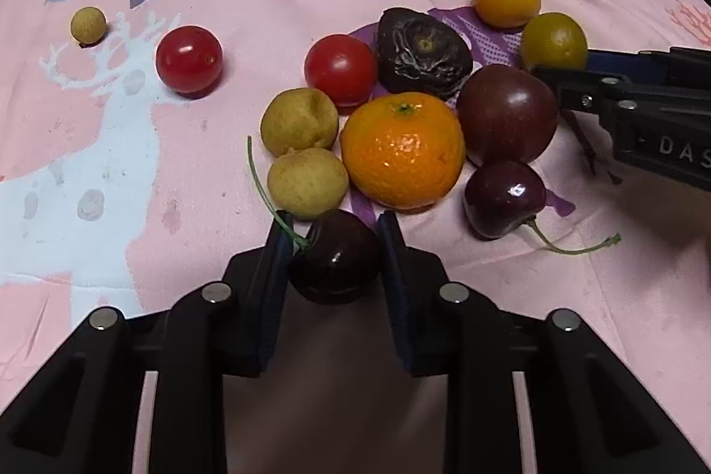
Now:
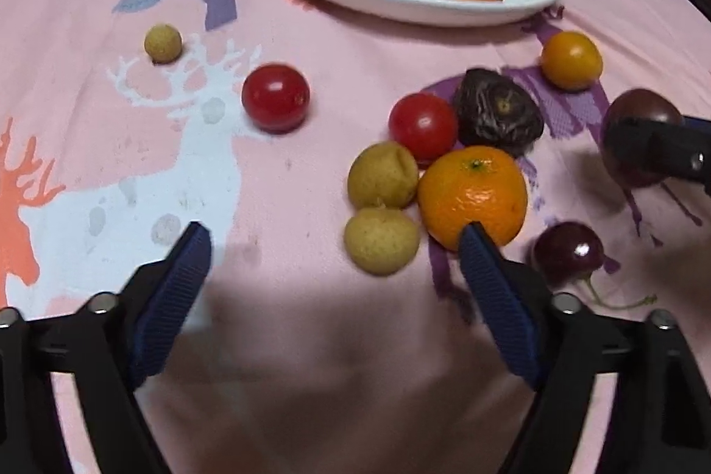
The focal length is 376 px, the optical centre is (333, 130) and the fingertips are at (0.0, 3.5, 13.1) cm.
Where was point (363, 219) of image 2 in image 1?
[272, 169]
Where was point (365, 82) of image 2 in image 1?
[283, 36]
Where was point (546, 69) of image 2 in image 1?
[478, 9]
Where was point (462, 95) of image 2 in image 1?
[378, 36]
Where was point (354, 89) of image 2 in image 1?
[271, 44]
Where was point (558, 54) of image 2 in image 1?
out of view
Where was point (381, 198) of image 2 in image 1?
[296, 145]
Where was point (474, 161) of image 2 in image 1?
[398, 106]
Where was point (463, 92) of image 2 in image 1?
[380, 33]
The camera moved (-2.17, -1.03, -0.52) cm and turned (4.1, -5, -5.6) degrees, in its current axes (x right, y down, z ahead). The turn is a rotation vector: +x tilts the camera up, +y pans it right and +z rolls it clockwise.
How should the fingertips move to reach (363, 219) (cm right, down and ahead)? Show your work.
In image 1: (272, 169)
Lens distortion: small
Corrected for the turn = (272, 169) rotated by (-4.1, 5, 5.6) degrees = (300, 191)
Disparity in x = 300 - 363 = -63 px
Pixels from centre = 300 - 333 = -33 px
Depth = (focal length * move right - pixels from centre * move ahead) / disparity = (376 * (-2.17) - (-33) * (-0.52)) / (-63) = (-815.92 - 17.16) / (-63) = -833.08 / (-63) = 13.2 cm
Right of the camera = (x - centre x) * depth / focal length = (363 - 333) * 13.2 / 376 = 1.1 cm
Down from the camera = (y - centre y) * depth / focal length = (219 - 130) * 13.2 / 376 = 3.1 cm
From the fingertips = (right, down, depth) - fingertips = (1.1, 3.1, 13.2) - (0.0, 3.5, 13.1) = (1.1, -0.4, 0.1) cm
Between the fingers? yes
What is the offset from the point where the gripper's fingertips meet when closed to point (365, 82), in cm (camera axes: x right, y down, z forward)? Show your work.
In image 1: (283, 36)
Lens distortion: small
Corrected for the turn = (283, 36) rotated by (-4.1, 5, 5.6) degrees = (324, 62)
Disparity in x = 324 - 365 = -41 px
Pixels from centre = 324 - 333 = -9 px
Depth = (focal length * move right - pixels from centre * move ahead) / disparity = (376 * (-2.17) - (-9) * (-0.52)) / (-41) = (-815.92 - 4.68) / (-41) = -820.6 / (-41) = 20.0 cm
Right of the camera = (x - centre x) * depth / focal length = (365 - 333) * 20.0 / 376 = 1.7 cm
Down from the camera = (y - centre y) * depth / focal length = (82 - 130) * 20.0 / 376 = -2.6 cm
From the fingertips = (right, down, depth) - fingertips = (1.7, -2.6, 20.0) - (0.0, 3.5, 13.1) = (1.7, -6.1, 6.9) cm
Between the fingers? no
